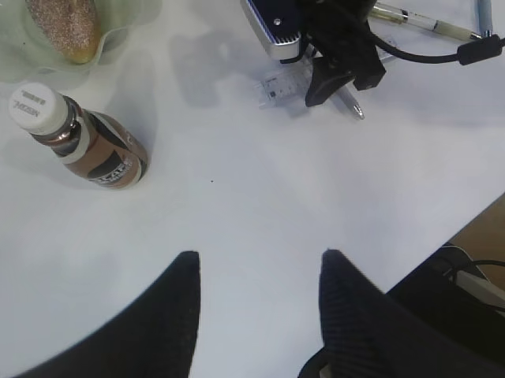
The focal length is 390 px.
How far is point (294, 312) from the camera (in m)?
0.375
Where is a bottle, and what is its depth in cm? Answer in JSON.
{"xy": [90, 142], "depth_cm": 29.4}
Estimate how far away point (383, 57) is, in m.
0.428
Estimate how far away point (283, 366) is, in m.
0.365
